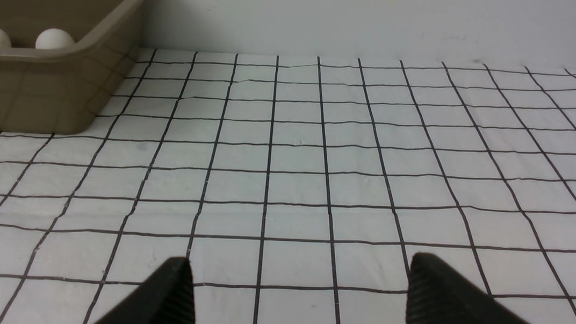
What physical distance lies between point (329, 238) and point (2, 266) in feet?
0.688

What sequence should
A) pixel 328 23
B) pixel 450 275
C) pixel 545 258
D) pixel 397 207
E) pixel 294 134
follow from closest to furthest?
pixel 450 275 → pixel 545 258 → pixel 397 207 → pixel 294 134 → pixel 328 23

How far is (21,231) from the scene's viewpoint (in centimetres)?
33.2

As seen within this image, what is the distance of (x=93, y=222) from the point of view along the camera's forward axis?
0.343m

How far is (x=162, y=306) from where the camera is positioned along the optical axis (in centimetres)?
9.1

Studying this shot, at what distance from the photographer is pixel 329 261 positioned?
31.9cm

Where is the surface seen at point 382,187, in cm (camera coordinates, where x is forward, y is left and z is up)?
(38.5, -7.4, -2.0)

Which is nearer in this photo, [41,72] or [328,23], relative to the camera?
[41,72]

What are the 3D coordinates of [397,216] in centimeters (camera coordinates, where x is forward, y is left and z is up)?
(35.6, -8.0, -4.0)

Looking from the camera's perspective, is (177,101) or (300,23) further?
(300,23)

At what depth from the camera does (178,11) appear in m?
0.564

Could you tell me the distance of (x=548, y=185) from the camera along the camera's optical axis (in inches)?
15.34

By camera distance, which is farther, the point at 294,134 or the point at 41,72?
the point at 294,134

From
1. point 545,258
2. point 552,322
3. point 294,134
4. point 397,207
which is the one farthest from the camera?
point 294,134

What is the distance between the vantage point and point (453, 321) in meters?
0.092

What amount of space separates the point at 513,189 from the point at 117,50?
378mm

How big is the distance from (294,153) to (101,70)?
0.193 metres

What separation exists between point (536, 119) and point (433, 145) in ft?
0.406

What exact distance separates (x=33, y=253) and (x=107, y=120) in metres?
0.170

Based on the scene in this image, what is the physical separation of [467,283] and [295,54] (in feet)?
1.683

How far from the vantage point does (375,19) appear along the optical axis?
1.831 ft

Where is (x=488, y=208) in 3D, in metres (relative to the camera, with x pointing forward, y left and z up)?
(0.366, -0.149, -0.035)

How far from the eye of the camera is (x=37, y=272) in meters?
0.304
